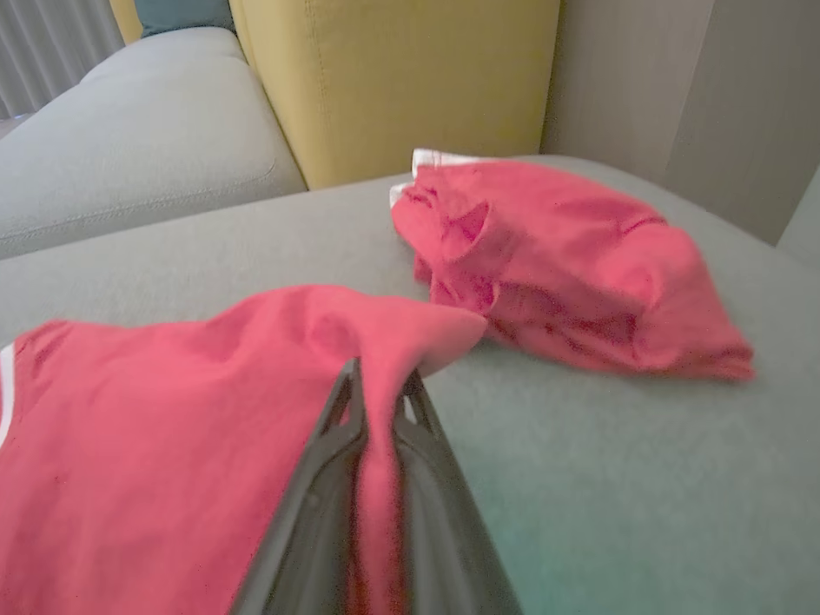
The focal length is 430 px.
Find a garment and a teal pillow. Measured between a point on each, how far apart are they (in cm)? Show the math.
Garment: at (548, 253), depth: about 17.6 cm
Teal pillow: at (181, 14), depth: about 209.2 cm
Difference in the image plane: about 188.8 cm
Depth difference = 209.2 - 17.6 = 191.6 cm
Total distance = sqrt(difference in the image plane^2 + depth difference^2) = sqrt(188.8^2 + 191.6^2) = 269.0 cm
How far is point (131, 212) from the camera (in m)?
0.520
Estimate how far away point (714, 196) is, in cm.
45.3
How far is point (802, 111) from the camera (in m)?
0.403
